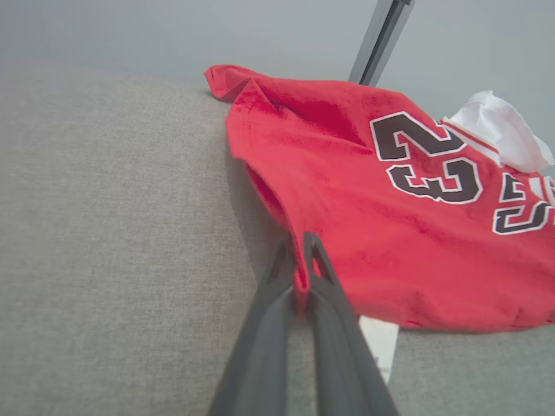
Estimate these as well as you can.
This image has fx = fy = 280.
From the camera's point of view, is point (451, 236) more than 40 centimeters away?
No

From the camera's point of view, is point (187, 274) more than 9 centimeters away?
Yes

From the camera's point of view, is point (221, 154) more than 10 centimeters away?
Yes

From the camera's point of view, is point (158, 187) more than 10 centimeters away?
Yes

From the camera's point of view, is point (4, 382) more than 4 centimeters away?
Yes

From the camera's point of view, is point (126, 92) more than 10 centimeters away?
Yes

